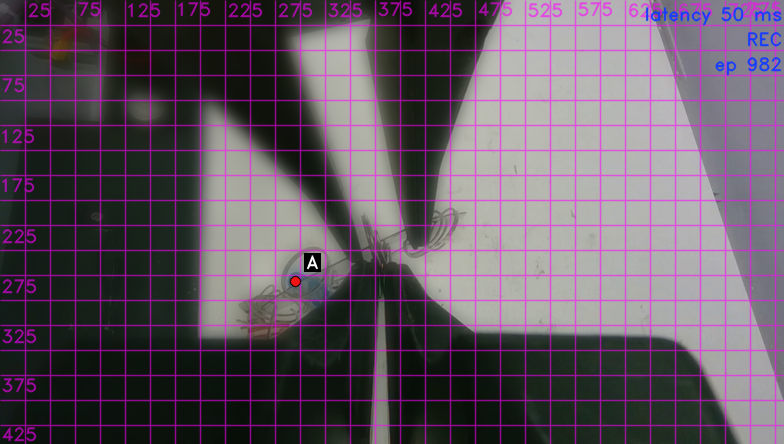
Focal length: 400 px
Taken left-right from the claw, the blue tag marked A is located 0.08 metres left.
